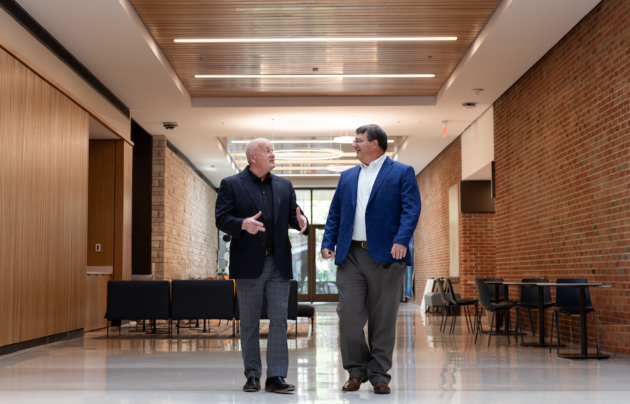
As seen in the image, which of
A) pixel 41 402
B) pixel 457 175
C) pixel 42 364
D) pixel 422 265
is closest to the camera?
pixel 41 402

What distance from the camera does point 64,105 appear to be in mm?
7324

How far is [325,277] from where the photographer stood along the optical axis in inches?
781

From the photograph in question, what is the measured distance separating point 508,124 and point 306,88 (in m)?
3.32

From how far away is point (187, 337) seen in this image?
7.71 m

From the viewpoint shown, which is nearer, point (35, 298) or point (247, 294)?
point (247, 294)

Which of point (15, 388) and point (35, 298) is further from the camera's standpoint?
point (35, 298)

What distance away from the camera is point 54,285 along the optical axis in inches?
273

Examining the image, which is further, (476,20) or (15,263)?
(476,20)

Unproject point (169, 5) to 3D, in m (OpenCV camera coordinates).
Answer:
(-1.63, -2.19, 6.58)

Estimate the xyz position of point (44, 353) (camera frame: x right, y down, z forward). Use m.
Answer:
(-2.70, 1.51, 5.88)

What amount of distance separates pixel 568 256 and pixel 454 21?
3150 millimetres

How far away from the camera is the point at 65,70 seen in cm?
747

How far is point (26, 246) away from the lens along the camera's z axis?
243 inches

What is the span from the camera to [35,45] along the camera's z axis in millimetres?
6585

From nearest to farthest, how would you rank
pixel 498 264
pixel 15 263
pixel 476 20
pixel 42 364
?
pixel 42 364 → pixel 15 263 → pixel 476 20 → pixel 498 264

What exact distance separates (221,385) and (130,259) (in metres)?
6.95

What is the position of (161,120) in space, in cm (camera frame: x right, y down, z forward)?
(-285, -152, 1094)

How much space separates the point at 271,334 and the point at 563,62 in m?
5.63

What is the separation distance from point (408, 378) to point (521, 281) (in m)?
4.59

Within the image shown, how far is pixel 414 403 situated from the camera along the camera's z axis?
316 centimetres

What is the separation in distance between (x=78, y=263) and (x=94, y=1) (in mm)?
3412

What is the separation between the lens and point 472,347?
6.38 m
